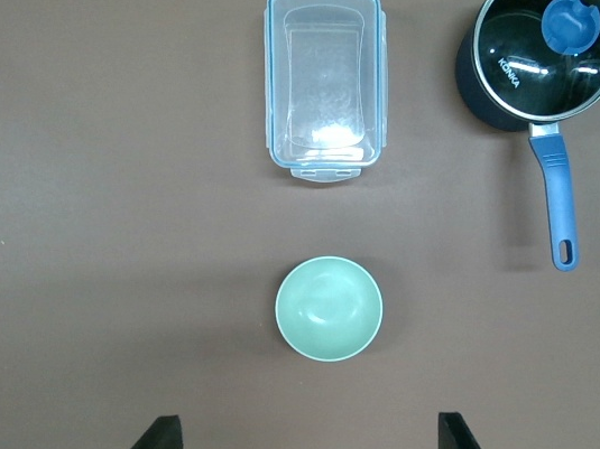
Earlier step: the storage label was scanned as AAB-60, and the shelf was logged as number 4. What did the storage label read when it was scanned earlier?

The storage label read AAB-60.

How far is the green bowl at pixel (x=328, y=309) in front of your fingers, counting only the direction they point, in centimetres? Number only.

43.2

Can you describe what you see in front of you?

A small green bowl, a clear plastic container with a lid and a pot with a blue handle are on a plain brownish-grey surface, with two dark gripper tips at the bottom edge.

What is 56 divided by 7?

It is 8

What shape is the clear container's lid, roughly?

A rounded rectangle

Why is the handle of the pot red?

The pot's handle is not red; it is blue.

